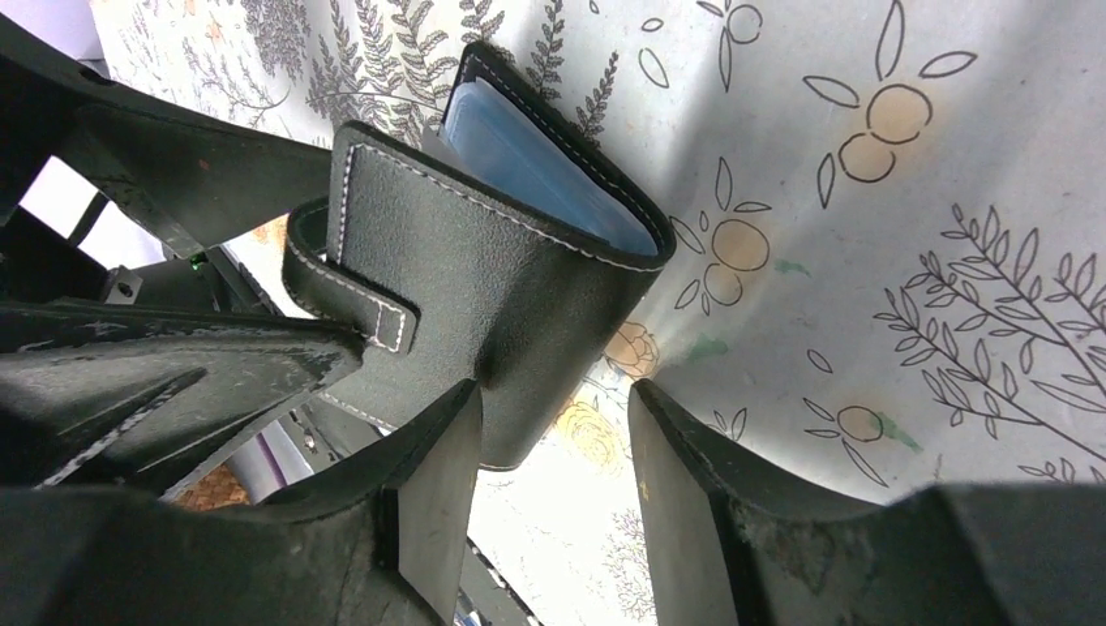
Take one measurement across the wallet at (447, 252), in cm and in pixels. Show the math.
Actual size ≈ 7.3 cm
Opposite edges: (331, 168), (596, 359)
Apparent size = √((596 − 331)² + (359 − 168)²) = 327 px
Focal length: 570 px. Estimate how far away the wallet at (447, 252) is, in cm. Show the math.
Distance = focal length × actual size ÷ apparent size = 570 × 7.3 ÷ 327 = 12.7 cm
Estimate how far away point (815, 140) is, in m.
0.100
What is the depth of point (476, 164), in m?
0.148
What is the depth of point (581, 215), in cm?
12.7
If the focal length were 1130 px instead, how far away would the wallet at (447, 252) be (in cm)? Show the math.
Distance = focal length × actual size ÷ apparent size = 1130 × 7.3 ÷ 327 = 25.2 cm
